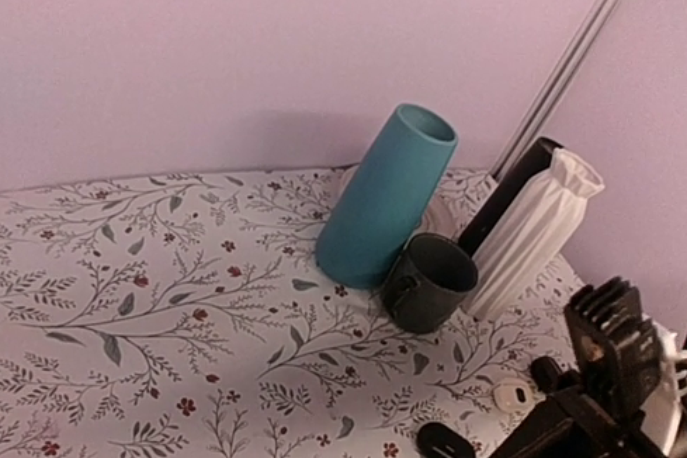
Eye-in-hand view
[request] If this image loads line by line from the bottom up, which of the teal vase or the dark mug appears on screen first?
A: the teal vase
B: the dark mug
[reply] B
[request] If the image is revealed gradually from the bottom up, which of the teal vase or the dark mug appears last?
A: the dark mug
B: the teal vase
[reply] B
